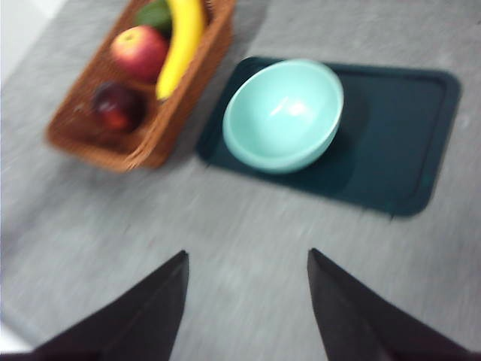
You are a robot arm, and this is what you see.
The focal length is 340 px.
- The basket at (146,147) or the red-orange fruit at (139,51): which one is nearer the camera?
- the basket
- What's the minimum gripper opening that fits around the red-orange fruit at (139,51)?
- 68 mm
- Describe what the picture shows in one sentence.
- Two dark gripper fingers reach over a grey surface that holds a brown basket of fruit and a pale green bowl on a dark tray.
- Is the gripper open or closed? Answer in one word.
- Open
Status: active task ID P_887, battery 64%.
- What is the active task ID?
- The active task ID is P_887.
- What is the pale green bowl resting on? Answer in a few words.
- On a dark tray
